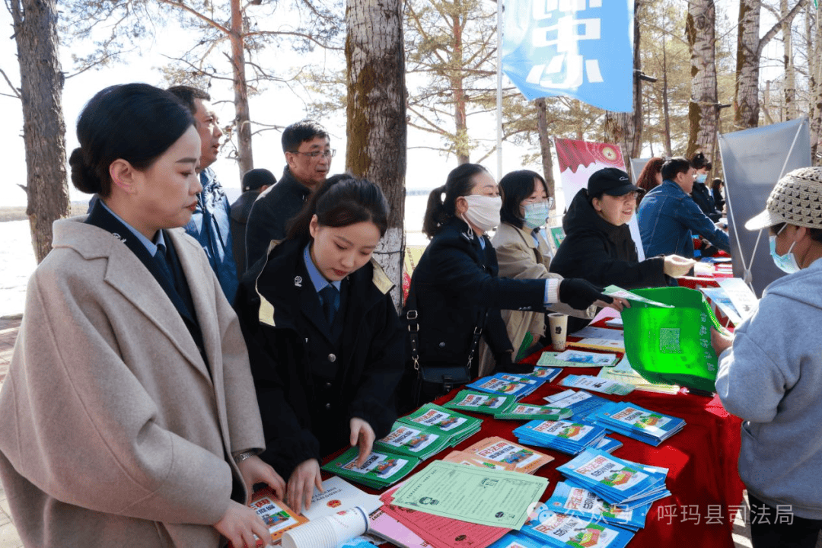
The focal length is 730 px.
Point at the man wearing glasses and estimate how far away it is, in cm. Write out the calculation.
Location: (288, 187)
Edge pixels: (247, 266), (321, 126)
Size in the image = sqrt((321 - 247)^2 + (266 - 126)^2) = 158 px
Actual size ≈ 64.0 cm
Depth = focal length * actual size / size in the image = 730 * 64.0 / 158 = 295.7 cm
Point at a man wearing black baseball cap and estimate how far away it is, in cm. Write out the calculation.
Location: (609, 238)
Edge pixels: (578, 192), (642, 286)
Size in the image = sqrt((642 - 578)^2 + (286 - 192)^2) = 114 px
Actual size ≈ 47.4 cm
Depth = focal length * actual size / size in the image = 730 * 47.4 / 114 = 303.5 cm
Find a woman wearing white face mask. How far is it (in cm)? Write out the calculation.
Location: (469, 287)
Edge pixels: (454, 385), (485, 170)
Size in the image = sqrt((485 - 454)^2 + (385 - 170)^2) = 217 px
Actual size ≈ 76.7 cm
Depth = focal length * actual size / size in the image = 730 * 76.7 / 217 = 258.0 cm
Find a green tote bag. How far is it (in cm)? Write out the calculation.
Location: (671, 338)
Edge pixels: (642, 289), (705, 391)
Size in the image = sqrt((705 - 642)^2 + (391 - 289)^2) = 120 px
Actual size ≈ 34.8 cm
Depth = focal length * actual size / size in the image = 730 * 34.8 / 120 = 211.7 cm
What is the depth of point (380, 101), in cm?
296.3
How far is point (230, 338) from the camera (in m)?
1.690
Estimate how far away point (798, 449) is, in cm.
179.1
